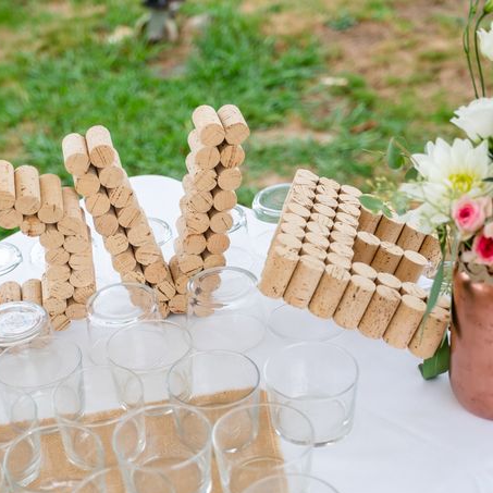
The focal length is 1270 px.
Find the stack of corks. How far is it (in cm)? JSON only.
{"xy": [207, 195], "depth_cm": 101.6}
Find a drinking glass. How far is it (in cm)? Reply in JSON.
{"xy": [164, 458], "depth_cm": 87.6}
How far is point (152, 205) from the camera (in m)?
1.217
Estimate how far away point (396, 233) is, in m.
1.045
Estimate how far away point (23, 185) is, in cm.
99.2
